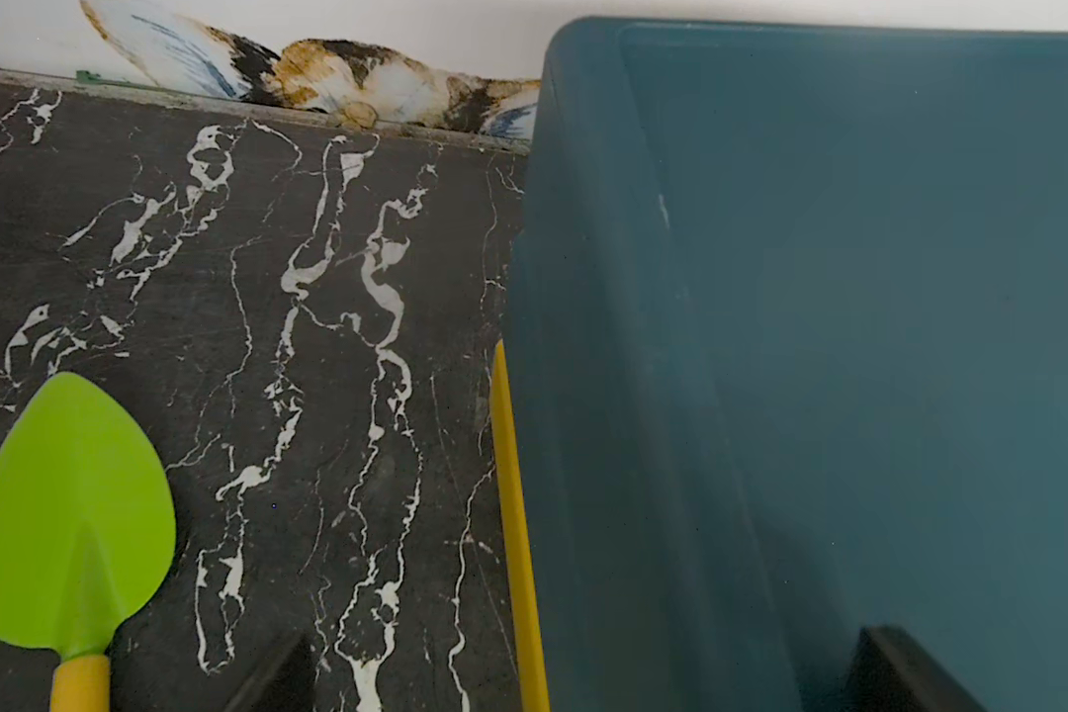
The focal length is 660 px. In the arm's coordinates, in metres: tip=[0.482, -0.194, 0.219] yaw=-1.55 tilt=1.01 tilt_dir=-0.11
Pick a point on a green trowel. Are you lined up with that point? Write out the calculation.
Green trowel: pixel (73, 523)
Going straight down, the gripper lands at: (484, 690)
Offset right in the image ~ -0.170 m
Offset up in the image ~ 0.055 m
Image right, in the arm's axes = (cos(yaw), sin(yaw)) = (cos(-1.55), sin(-1.55)) = (0.021, -1.000)
Image up, in the arm's axes = (-sin(yaw), cos(yaw)) = (1.000, 0.021)
Move = offset right * image right + offset up * image up = -0.170 * (0.021, -1.000) + 0.055 * (1.000, 0.021) = (0.051, 0.171) m
Goal = tip + move = (0.482, -0.194) + (0.051, 0.171) = (0.533, -0.023) m
Distance to move = sqrt(0.051**2 + 0.171**2) = 0.178 m
Lined up (within 0.02 m)? 0.178 >= 0.02, so no
